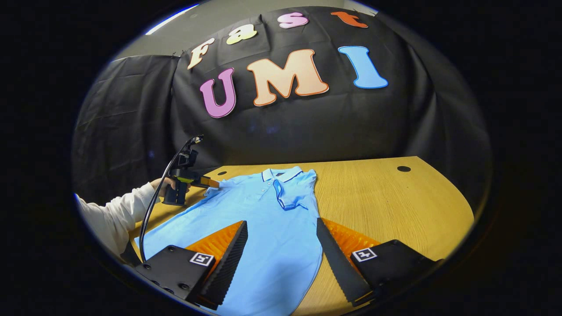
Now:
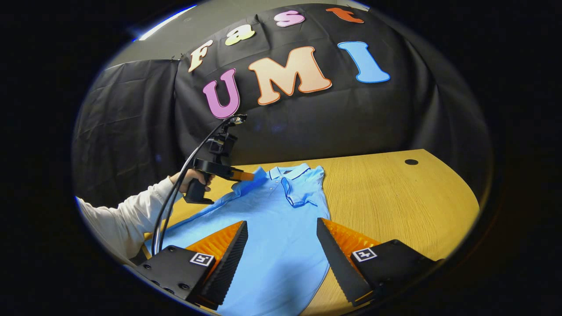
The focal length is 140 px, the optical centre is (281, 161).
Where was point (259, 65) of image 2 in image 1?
[257, 66]
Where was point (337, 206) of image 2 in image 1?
[327, 211]
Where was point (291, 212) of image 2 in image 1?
[282, 215]
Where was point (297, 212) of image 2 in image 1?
[287, 215]
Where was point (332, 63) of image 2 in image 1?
[331, 67]
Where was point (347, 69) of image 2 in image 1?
[346, 73]
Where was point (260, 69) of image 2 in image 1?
[258, 70]
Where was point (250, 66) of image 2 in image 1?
[249, 67]
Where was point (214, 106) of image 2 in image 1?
[209, 105]
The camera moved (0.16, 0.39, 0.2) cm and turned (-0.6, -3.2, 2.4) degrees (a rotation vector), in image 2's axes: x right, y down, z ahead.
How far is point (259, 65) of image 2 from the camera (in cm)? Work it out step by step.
In image 1: (257, 66)
Lens distortion: too large to triangulate
Depth ≈ 55.6 cm
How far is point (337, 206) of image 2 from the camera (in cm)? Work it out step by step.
In image 1: (327, 211)
Lens distortion: too large to triangulate
Depth ≈ 28.1 cm
